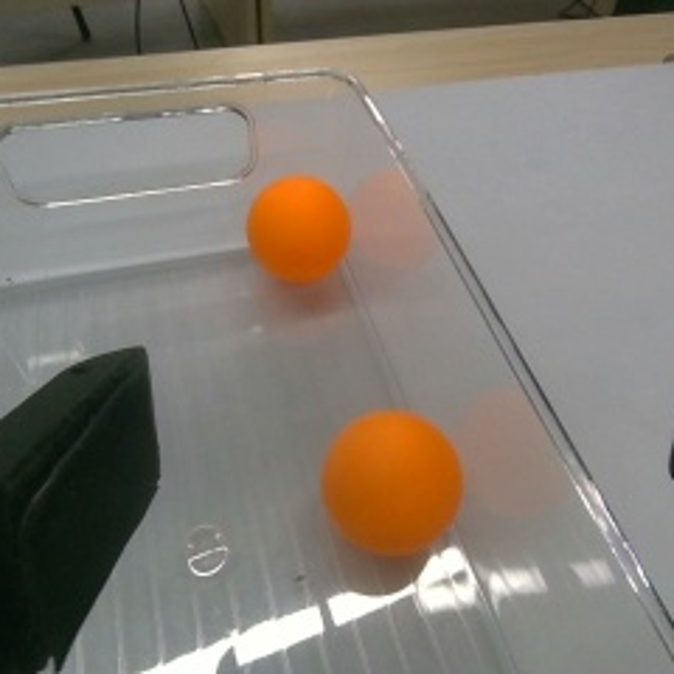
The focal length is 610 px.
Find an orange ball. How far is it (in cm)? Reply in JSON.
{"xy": [391, 470], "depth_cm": 16.3}
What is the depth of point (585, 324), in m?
0.26
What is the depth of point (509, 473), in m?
0.21
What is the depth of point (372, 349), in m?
0.24
